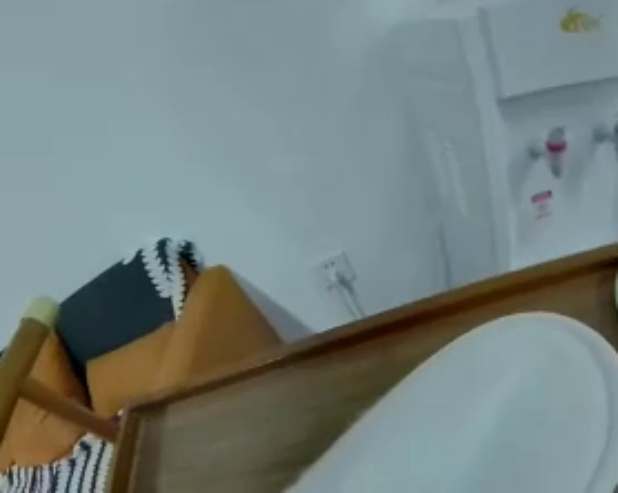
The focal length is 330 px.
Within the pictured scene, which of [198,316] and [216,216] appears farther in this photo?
[216,216]

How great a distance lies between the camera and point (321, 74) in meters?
0.629

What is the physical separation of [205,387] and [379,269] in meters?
0.635

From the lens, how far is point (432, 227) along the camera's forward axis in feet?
2.536

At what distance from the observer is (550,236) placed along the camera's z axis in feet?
1.534

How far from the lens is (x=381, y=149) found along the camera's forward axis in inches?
27.29

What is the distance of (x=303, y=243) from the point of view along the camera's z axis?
0.814m

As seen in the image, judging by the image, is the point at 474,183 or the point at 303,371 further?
the point at 474,183

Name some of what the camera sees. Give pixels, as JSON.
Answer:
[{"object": "slanted slipper", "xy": [483, 456]}]

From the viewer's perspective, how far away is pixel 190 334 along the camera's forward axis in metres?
0.634

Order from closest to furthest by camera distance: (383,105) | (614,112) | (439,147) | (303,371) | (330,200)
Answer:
1. (303,371)
2. (614,112)
3. (439,147)
4. (383,105)
5. (330,200)

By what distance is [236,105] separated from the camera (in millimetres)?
662

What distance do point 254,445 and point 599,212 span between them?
1.911 ft

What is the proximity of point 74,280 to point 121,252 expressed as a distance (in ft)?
0.670

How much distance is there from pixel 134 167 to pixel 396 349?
2.330 feet

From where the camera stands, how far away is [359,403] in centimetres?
20.1

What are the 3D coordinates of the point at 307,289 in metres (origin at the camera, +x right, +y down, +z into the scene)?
(-0.004, 0.111, 0.888)

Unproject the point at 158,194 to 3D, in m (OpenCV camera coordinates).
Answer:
(-0.328, -0.127, 0.757)
